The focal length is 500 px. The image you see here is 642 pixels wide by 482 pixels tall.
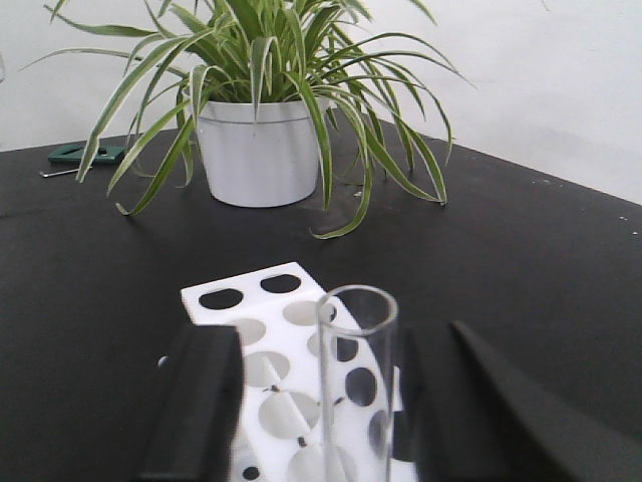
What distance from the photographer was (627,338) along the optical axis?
381mm

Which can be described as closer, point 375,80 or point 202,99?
point 202,99

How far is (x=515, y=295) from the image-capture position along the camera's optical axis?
0.434 metres

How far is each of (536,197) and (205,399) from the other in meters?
0.632

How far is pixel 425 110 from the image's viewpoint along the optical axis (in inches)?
35.97

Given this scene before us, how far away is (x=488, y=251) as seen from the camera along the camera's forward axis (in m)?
0.507

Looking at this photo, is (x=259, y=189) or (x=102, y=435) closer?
(x=102, y=435)

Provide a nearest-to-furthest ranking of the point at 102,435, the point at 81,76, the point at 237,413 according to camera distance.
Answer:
the point at 237,413, the point at 102,435, the point at 81,76

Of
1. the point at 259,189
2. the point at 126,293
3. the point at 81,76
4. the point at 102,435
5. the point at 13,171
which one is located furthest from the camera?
the point at 81,76

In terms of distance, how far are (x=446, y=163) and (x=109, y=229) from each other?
1.603 feet

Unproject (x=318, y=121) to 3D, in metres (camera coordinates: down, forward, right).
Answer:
(-0.088, 0.418, -0.002)

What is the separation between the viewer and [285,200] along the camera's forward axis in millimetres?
607

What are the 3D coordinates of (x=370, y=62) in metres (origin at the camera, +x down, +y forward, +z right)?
(-0.195, 0.598, 0.060)

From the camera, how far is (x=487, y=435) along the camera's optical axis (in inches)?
3.11

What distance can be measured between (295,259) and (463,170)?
0.366 meters

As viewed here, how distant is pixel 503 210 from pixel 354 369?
53.4 cm

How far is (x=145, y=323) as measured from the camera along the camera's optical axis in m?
0.391

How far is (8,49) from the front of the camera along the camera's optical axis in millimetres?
759

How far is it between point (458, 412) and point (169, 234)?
490 mm

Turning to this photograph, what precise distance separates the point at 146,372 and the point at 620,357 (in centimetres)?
33.8

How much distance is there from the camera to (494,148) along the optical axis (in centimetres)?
79.7

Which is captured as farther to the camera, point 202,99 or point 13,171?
point 13,171

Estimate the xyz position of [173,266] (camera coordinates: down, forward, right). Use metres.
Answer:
(0.040, 0.472, -0.141)
